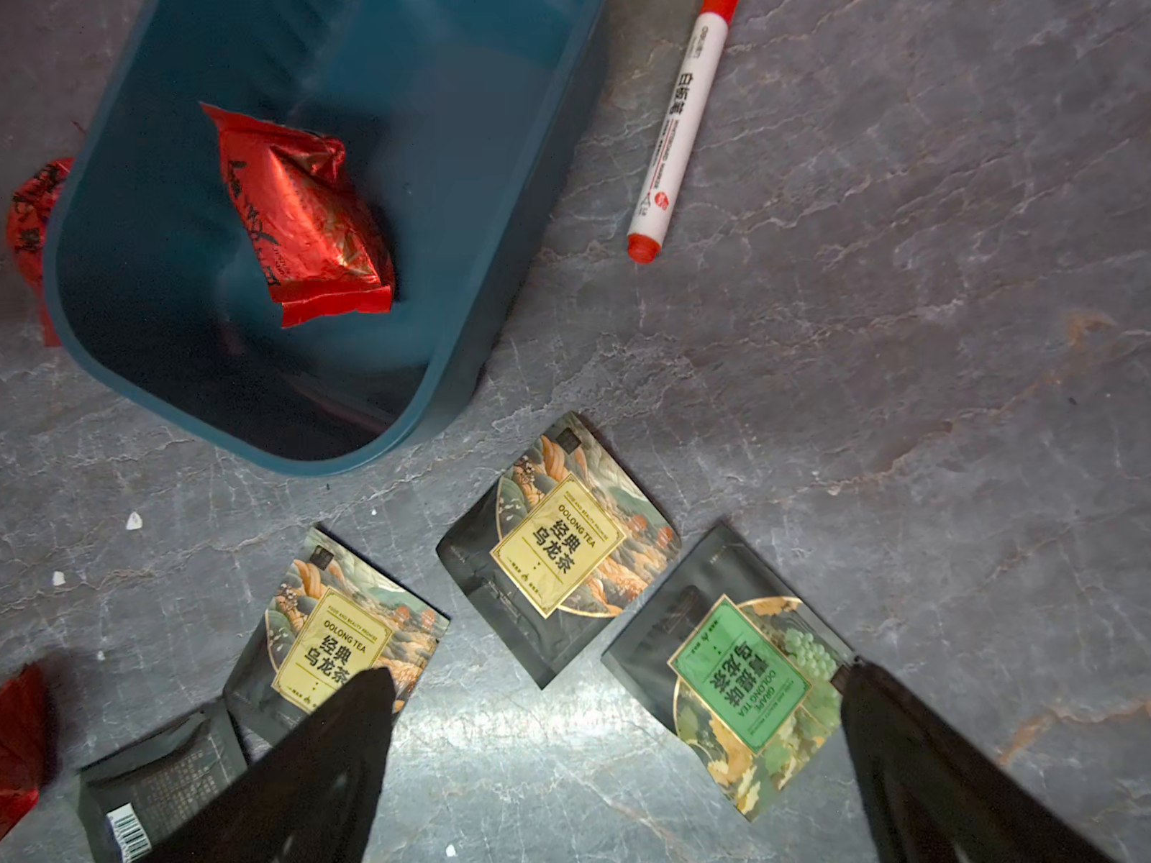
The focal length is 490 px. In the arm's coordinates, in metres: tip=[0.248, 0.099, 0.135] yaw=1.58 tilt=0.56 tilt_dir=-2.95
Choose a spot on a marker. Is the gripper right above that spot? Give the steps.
Marker: pixel (651, 220)
Going straight down, the gripper lands at: (644, 569)
Error right in the image ≈ 0.003 m
Error up in the image ≈ 0.143 m
Image right, in the arm's axes = (cos(yaw), sin(yaw)) = (cos(1.58), sin(1.58)) = (-0.009, 1.000)
Image up, in the arm's axes = (-sin(yaw), cos(yaw)) = (-1.000, -0.009)
Move = error right * image right + error up * image up = 0.003 * (-0.009, 1.000) + 0.143 * (-1.000, -0.009) = (-0.143, 0.002) m
Goal = tip + move = (0.248, 0.099) + (-0.143, 0.002) = (0.105, 0.101) m
Distance to move = sqrt((-0.143)^2 + 0.002^2) = 0.143 m
Lined up (within 0.02 m)? 0.143 >= 0.02, so no
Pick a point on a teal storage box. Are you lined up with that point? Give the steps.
Teal storage box: pixel (455, 91)
Going straight down, the gripper lands at: (644, 569)
Error right in the image ≈ -0.094 m
Error up in the image ≈ 0.213 m
Image right, in the arm's axes = (cos(yaw), sin(yaw)) = (cos(1.58), sin(1.58)) = (-0.009, 1.000)
Image up, in the arm's axes = (-sin(yaw), cos(yaw)) = (-1.000, -0.009)
Move = error right * image right + error up * image up = -0.094 * (-0.009, 1.000) + 0.213 * (-1.000, -0.009) = (-0.212, -0.096) m
Goal = tip + move = (0.248, 0.099) + (-0.212, -0.096) = (0.036, 0.003) m
Distance to move = sqrt((-0.212)^2 + (-0.096)^2) = 0.233 m
Lined up (within 0.02 m)? 0.233 >= 0.02, so no
